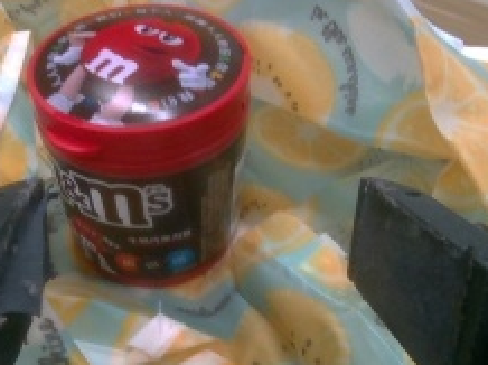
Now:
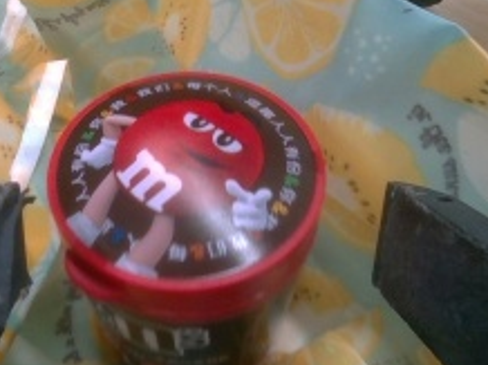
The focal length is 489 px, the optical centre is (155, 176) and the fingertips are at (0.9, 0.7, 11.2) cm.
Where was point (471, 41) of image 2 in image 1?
out of view
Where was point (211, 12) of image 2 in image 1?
out of view
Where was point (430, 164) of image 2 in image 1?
[333, 54]
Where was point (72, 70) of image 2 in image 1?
[35, 39]
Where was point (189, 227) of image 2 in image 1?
[146, 91]
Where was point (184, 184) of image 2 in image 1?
[139, 65]
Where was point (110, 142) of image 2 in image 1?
[77, 48]
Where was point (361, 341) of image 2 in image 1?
[301, 215]
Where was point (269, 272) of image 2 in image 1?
[213, 116]
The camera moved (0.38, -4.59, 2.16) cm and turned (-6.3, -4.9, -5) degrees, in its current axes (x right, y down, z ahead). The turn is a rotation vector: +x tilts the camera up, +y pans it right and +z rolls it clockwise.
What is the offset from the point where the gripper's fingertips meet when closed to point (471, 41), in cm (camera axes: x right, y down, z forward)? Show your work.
Match in image 1: out of view, so can't triangulate
Depth ~ 10.1 cm
Right of the camera = (x - centre x) * depth / focal length = (471 - 155) * 10.1 / 489 = 6.5 cm
Down from the camera = (y - centre y) * depth / focal length = (41 - 176) * 10.1 / 489 = -2.8 cm
Offset = (right, down, depth) - fingertips = (6.5, -2.8, 10.1) - (0.9, 0.7, 11.2) = (5.6, -3.5, -1.1) cm
Between the fingers? no
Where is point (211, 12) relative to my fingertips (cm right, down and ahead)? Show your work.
Match in image 1: out of view, so can't triangulate
Depth ~ 16.8 cm
Right of the camera = (x - centre x) * depth / focal length = (211 - 155) * 16.8 / 489 = 1.9 cm
Down from the camera = (y - centre y) * depth / focal length = (12 - 176) * 16.8 / 489 = -5.6 cm
Offset = (right, down, depth) - fingertips = (1.9, -5.6, 16.8) - (0.9, 0.7, 11.2) = (1.0, -6.3, 5.6) cm
Between the fingers? no
